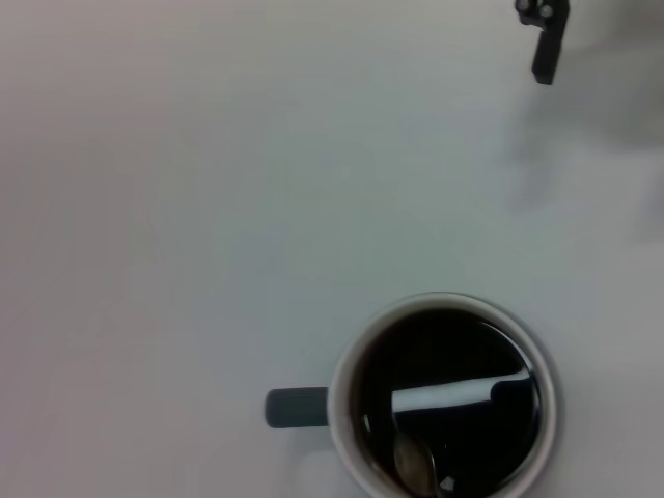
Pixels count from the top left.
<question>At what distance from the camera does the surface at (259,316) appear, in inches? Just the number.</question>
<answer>13.6</answer>
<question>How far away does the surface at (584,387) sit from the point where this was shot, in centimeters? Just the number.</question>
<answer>29.6</answer>
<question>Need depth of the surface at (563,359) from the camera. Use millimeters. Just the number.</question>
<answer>300</answer>
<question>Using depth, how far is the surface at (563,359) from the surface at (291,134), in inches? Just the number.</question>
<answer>7.4</answer>
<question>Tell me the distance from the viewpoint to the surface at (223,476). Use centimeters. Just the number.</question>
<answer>33.2</answer>
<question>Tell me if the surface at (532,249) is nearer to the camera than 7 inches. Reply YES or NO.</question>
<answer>NO</answer>
